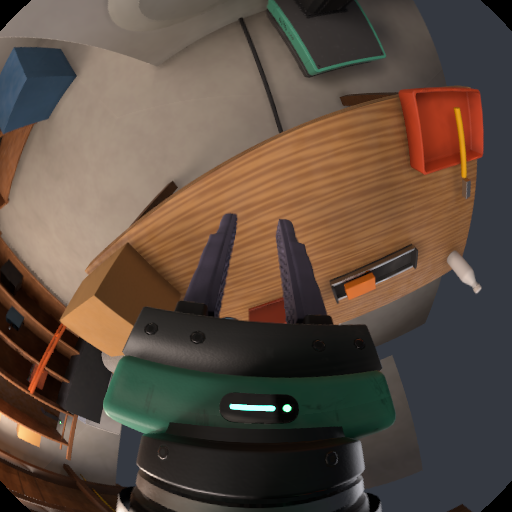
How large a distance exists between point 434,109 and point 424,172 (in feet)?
0.527

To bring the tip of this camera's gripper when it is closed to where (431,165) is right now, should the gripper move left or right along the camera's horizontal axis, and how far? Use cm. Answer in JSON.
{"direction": "right", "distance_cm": 38.9}

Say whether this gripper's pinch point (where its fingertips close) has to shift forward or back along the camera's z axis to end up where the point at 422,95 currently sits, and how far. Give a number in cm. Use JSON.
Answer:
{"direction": "forward", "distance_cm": 6.0}

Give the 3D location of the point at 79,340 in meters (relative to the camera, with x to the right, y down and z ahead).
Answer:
(-2.644, 1.266, 2.083)

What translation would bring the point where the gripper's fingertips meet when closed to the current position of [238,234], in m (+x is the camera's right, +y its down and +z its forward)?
(-0.040, -0.023, 0.285)

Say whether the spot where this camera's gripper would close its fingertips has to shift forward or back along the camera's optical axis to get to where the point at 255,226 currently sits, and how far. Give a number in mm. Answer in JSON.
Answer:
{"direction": "forward", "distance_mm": 273}

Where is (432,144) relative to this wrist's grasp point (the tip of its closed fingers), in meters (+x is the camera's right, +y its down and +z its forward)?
(0.399, -0.228, 0.126)

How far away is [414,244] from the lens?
0.483m

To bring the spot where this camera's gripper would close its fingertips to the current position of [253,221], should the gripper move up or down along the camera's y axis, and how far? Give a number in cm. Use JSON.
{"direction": "up", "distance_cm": 4.8}

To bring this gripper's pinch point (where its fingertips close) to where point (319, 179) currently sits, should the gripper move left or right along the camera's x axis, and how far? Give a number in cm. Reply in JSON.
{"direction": "right", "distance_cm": 12.5}

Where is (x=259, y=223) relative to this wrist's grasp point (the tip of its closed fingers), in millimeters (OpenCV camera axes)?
(7, -44, 269)

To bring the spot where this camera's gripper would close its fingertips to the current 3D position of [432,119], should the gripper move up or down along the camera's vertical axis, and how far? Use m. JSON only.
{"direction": "up", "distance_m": 0.272}

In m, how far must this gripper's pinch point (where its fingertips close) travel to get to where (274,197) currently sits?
0.252

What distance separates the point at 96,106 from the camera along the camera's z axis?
72.7 centimetres

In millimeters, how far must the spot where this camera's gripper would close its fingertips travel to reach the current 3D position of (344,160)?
297

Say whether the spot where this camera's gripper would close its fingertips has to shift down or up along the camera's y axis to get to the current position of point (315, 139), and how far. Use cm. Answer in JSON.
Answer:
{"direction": "up", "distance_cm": 18.8}

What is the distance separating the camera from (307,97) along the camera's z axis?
2.724 feet

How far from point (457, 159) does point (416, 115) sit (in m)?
0.189

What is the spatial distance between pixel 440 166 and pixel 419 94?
163 millimetres

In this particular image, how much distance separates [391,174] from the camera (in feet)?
1.174
